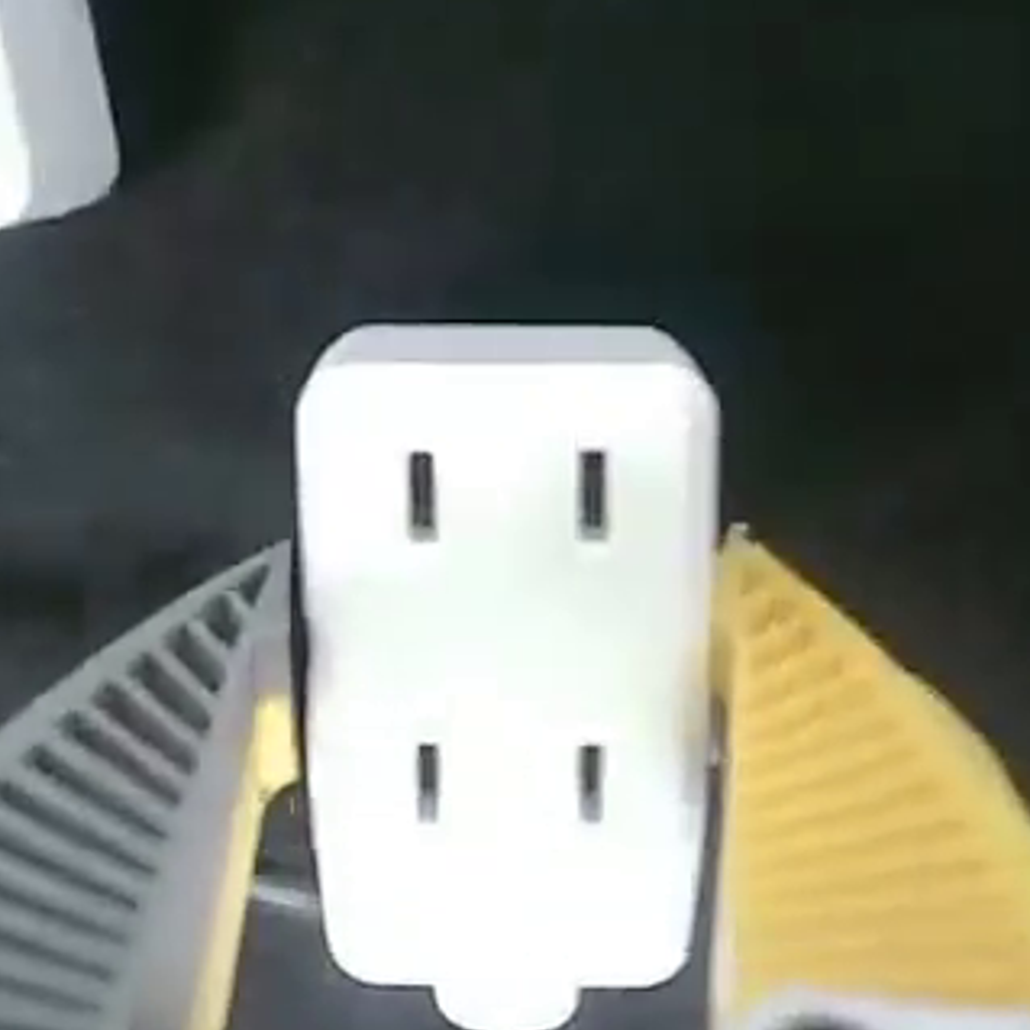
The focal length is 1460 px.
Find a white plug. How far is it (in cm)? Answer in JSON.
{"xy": [505, 489], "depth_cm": 10.4}
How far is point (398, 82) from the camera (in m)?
0.12
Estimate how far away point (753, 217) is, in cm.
12.0
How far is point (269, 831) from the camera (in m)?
0.14
